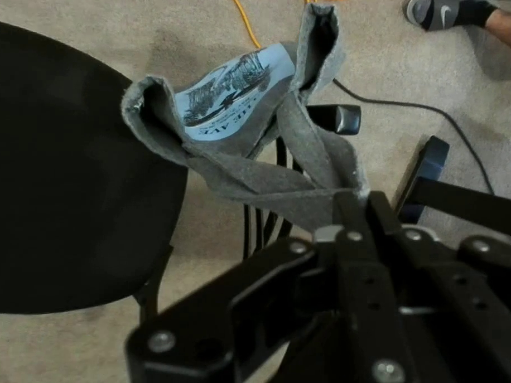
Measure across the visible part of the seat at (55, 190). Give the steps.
Actual size ≈ 45.3 cm
Opposite edges: (51, 312), (60, 43)
Size in the image = √((60 - 51)² + (312 - 43)²) = 269 px
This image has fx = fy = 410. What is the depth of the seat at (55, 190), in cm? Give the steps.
Distance = focal length × actual size / size in the image = 410 × 45.3 / 269 = 69.0 cm
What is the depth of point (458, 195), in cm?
110.3
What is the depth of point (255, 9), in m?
1.16
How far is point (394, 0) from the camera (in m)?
1.27
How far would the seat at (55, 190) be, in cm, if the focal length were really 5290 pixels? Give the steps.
Distance = focal length × actual size / size in the image = 5290 × 45.3 / 269 = 890.8 cm
